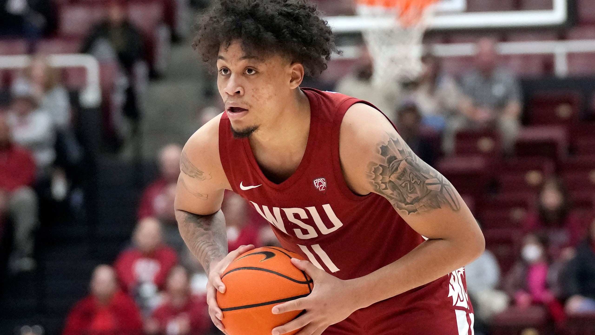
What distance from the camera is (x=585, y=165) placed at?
729 inches

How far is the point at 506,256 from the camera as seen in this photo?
1697 centimetres

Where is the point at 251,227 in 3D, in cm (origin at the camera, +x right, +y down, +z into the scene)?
(-44, 57, 1560)

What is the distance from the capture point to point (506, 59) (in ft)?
71.8

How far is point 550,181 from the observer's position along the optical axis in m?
16.3

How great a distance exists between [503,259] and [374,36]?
4.05m

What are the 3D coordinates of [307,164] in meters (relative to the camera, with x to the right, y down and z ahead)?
(0.04, -0.01, 6.38)

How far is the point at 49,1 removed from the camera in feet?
76.6

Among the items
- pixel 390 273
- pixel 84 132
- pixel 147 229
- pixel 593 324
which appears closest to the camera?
pixel 390 273

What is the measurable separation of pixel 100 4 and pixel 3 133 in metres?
6.71

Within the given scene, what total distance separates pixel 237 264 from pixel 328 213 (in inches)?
18.2

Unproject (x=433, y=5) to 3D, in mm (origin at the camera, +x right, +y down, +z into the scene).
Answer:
(1608, -1922, 19469)

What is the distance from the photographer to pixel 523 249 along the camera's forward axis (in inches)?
605

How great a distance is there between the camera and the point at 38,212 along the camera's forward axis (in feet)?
60.7

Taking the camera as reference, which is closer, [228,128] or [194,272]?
[228,128]

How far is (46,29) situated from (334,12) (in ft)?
15.6

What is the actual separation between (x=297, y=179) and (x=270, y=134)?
0.70ft

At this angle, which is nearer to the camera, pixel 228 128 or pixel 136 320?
pixel 228 128

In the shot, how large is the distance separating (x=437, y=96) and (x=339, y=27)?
6.52 feet

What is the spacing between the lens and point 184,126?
22.4 m

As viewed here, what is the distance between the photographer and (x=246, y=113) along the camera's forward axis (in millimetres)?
6184

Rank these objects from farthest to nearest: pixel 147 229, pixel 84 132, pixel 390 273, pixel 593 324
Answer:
pixel 84 132 → pixel 147 229 → pixel 593 324 → pixel 390 273

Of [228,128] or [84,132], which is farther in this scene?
[84,132]
